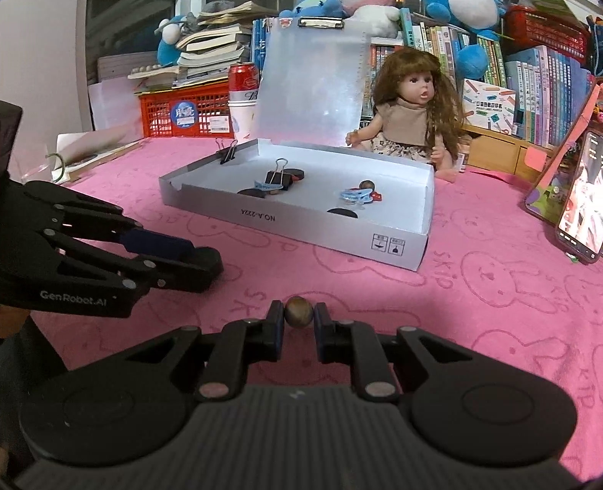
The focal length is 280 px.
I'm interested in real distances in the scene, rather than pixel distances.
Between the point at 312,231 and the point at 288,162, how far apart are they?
0.775ft

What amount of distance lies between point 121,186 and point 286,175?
27.1 cm

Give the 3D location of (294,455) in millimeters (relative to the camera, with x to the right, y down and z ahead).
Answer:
(-1, 36, 39)

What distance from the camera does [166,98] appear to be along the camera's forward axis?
667 mm

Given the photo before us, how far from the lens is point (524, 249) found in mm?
254

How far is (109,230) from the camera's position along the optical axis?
0.561ft

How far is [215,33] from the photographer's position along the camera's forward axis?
51.4 cm

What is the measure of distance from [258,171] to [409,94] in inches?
11.33

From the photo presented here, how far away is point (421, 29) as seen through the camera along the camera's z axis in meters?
0.444

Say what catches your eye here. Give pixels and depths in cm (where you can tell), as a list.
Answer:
- small brown nut-like ball (299, 310)
- binder clip (277, 176): 36.0 cm
- blue clip (355, 195): 32.2 cm

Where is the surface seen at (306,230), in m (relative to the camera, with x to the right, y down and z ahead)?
(0.005, -0.013, 0.249)

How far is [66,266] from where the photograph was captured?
0.100m

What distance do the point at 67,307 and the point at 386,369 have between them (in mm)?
129

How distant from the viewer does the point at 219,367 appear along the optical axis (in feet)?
0.213

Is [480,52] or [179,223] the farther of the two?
[480,52]

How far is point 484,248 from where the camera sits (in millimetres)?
256

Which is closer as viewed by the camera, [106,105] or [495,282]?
[495,282]

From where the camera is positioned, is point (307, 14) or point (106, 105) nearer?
point (307, 14)
